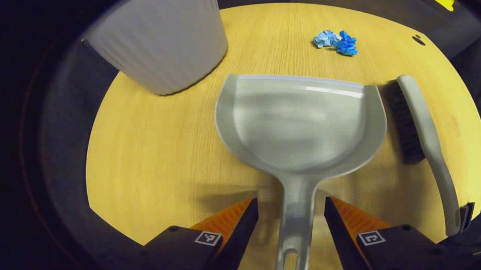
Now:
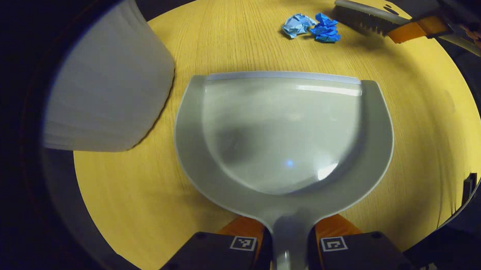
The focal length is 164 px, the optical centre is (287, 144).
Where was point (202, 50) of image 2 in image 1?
[250, 44]
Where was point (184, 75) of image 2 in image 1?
[232, 57]
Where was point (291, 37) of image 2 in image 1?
[318, 46]
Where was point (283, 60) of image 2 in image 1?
[308, 61]
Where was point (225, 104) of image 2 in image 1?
[255, 78]
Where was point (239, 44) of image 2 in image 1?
[279, 45]
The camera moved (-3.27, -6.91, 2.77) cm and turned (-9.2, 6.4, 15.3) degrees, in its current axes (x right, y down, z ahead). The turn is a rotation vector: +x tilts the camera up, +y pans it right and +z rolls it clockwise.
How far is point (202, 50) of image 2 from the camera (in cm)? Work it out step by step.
In image 1: (250, 44)
Lens distortion: too large to triangulate
Depth by eye ≈ 17.0 cm
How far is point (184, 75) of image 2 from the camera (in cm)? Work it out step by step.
In image 1: (232, 57)
Lens distortion: too large to triangulate
Depth by eye ≈ 16.3 cm
